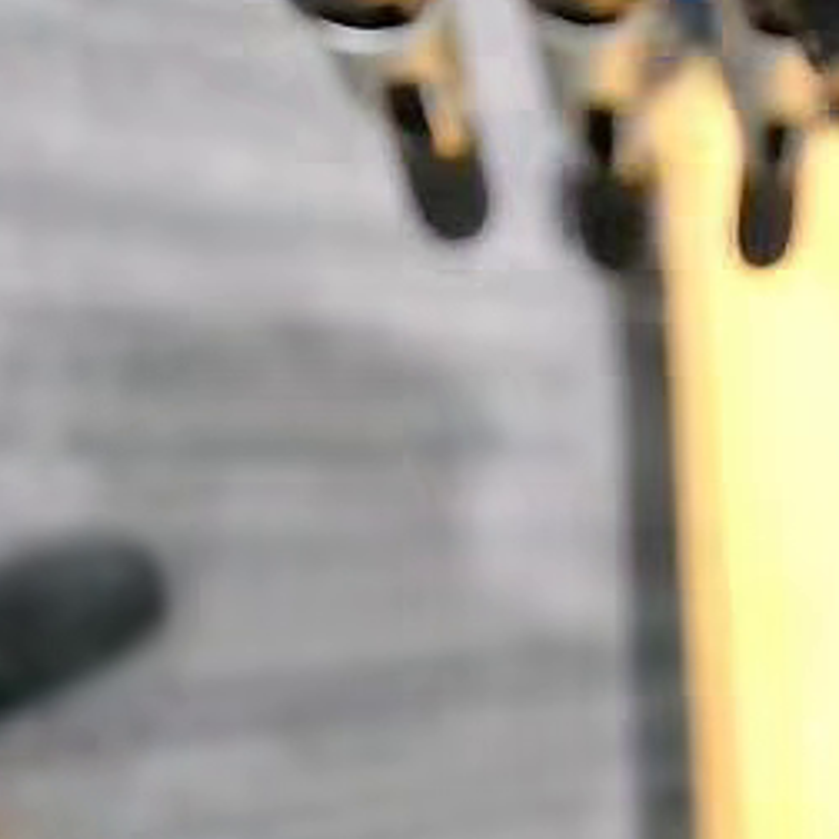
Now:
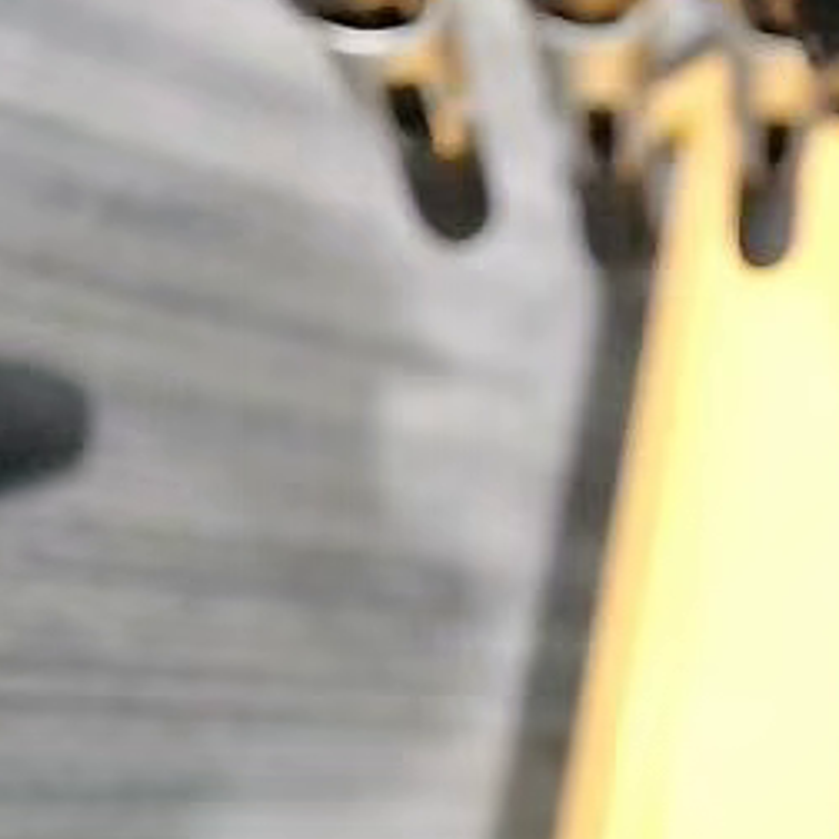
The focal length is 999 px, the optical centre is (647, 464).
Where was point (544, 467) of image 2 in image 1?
[607, 521]
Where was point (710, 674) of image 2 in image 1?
[829, 706]
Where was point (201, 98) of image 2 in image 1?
[195, 245]
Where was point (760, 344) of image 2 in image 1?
[801, 363]
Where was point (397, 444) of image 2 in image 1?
[460, 534]
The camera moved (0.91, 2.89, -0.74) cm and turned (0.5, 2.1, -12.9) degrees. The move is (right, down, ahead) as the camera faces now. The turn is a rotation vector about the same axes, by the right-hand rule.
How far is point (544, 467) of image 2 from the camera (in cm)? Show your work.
Same point in image 1: (607, 521)
Lens distortion: small
Corrected for the turn = (607, 521) rotated by (-0.5, -2.1, 12.9) degrees = (558, 515)
Disparity in y = 515 − 467 = 48 px
Pixels from centre = 515 − 464 = 51 px
Depth = (focal length × move down − pixels from centre × move ahead) / disparity = (999 × 2.89 − 51 × (-0.74)) / 48 = (2887.11 − (-37.74)) / 48 = 2924.85 / 48 = 60.9 cm
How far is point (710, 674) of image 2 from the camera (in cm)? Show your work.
Same point in image 1: (829, 706)
Lens distortion: small
Corrected for the turn = (829, 706) rotated by (-0.5, -2.1, 12.9) degrees = (733, 744)
Disparity in y = 744 − 674 = 70 px
Pixels from centre = 744 − 464 = 280 px
Depth = (focal length × move down − pixels from centre × move ahead) / disparity = (999 × 2.89 − 280 × (-0.74)) / 70 = (2887.11 − (-207.2)) / 70 = 3094.31 / 70 = 44.2 cm
